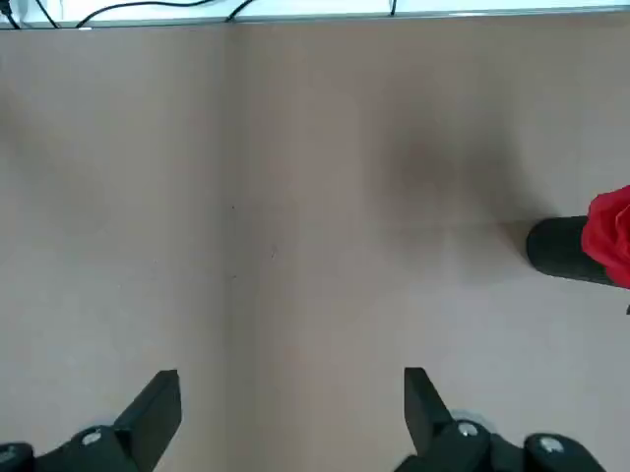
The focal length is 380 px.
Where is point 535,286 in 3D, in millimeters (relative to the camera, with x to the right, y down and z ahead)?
(361, 81, 622)

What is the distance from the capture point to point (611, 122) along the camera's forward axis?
623 millimetres

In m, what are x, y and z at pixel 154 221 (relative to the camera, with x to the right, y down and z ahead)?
(-0.264, -0.026, 0.618)

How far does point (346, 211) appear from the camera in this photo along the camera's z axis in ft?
2.034

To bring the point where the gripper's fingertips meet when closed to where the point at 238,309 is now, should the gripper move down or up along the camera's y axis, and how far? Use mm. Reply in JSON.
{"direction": "down", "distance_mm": 62}

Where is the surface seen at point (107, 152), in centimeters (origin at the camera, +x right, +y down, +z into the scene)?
(-34.0, -13.9, 61.8)

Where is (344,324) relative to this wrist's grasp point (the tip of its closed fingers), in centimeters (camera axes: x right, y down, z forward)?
(5.4, 8.8, 46.5)

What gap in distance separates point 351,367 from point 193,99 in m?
0.508

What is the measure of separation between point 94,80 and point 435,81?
22.02 inches

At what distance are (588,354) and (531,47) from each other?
515 millimetres

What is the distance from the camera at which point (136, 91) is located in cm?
61.9

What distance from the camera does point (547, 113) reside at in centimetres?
62.2

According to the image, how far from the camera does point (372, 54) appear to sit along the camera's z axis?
24.45 inches

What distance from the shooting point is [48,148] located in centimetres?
61.8

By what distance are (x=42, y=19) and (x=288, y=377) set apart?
0.709m

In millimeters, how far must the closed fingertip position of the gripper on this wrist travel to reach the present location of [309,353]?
483

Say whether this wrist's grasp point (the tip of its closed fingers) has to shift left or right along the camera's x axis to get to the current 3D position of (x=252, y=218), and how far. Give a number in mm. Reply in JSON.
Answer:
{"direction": "left", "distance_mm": 95}

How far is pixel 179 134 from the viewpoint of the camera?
61.9 cm

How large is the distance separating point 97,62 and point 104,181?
19.6 centimetres

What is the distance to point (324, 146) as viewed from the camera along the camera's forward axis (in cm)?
62.0

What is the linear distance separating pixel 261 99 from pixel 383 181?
0.785ft

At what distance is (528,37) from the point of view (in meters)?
0.622
